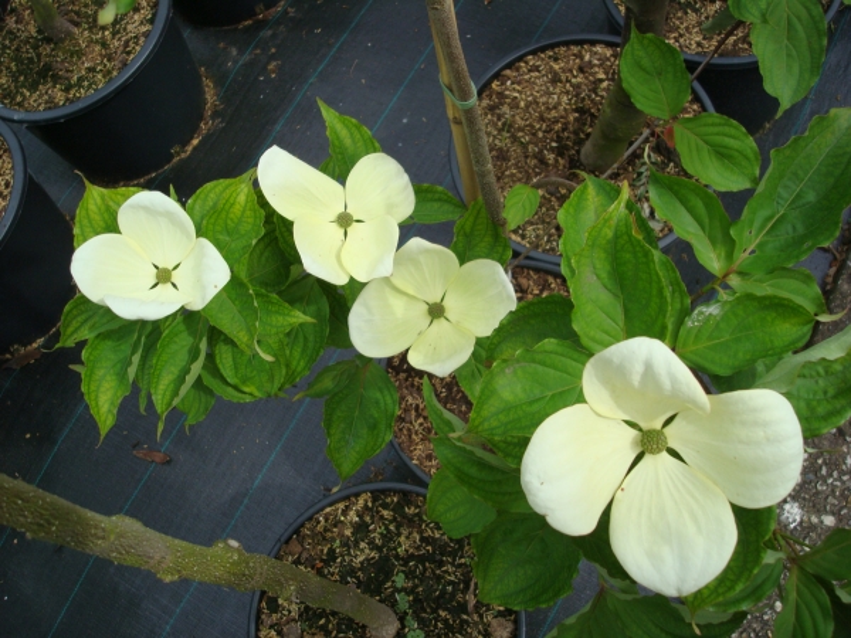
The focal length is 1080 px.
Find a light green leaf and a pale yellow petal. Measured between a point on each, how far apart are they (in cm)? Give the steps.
Light green leaf: at (742, 332), depth ≈ 48.6 cm
Pale yellow petal: at (671, 526), depth ≈ 45.8 cm
Difference across the image ≈ 9.0 cm
Depth difference = 48.6 - 45.8 = 2.8 cm
Total distance = √(difference across the image² + depth difference²) = √(9.0² + 2.8²) = 9.4 cm
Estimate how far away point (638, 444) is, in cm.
47.5
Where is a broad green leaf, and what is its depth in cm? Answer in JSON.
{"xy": [617, 284], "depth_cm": 48.8}
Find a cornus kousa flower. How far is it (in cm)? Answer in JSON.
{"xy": [660, 482], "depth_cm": 46.9}
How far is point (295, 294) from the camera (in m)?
0.652
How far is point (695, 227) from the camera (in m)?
0.597
